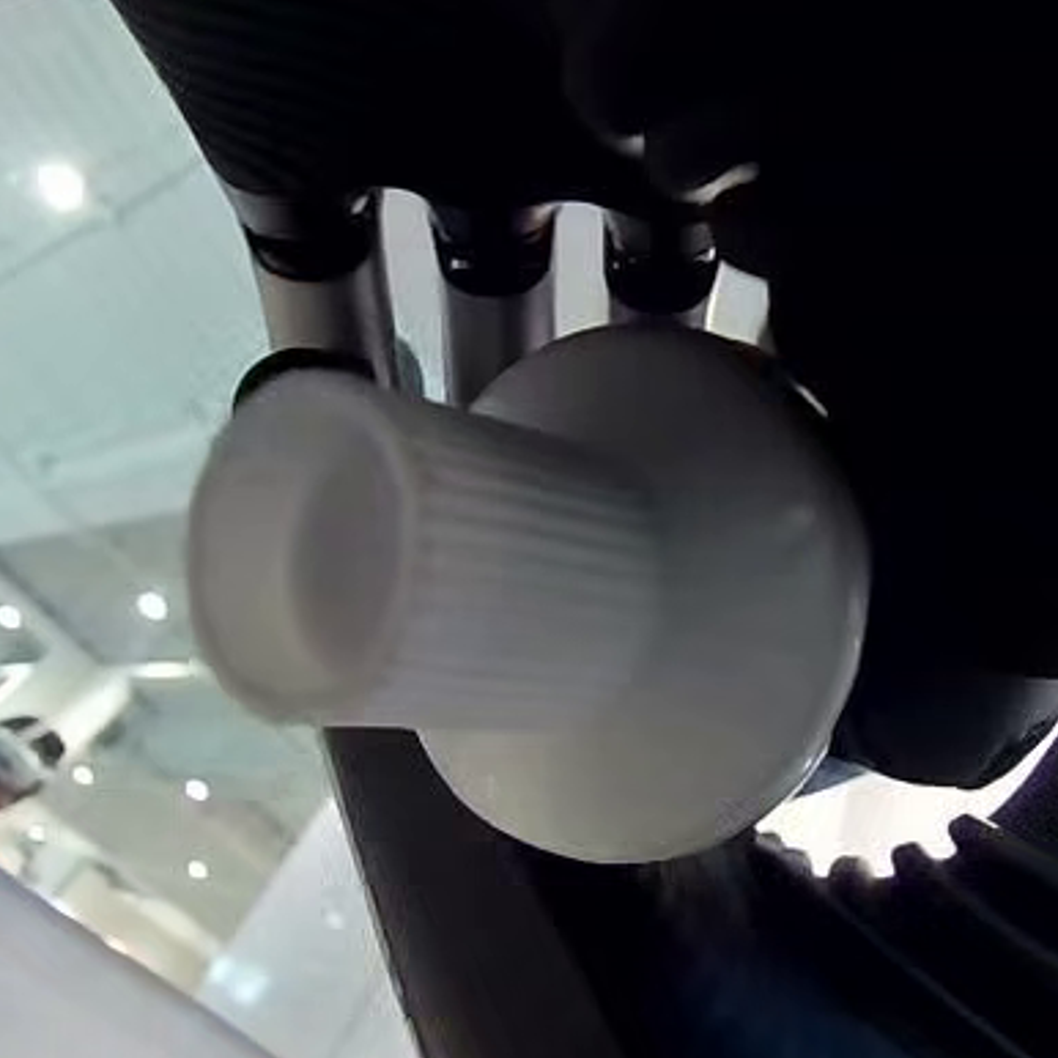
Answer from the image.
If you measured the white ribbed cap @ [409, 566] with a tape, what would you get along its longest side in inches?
1.4 in
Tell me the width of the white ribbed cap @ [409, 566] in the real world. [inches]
0.9 in
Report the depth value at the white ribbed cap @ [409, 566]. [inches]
2.1 in
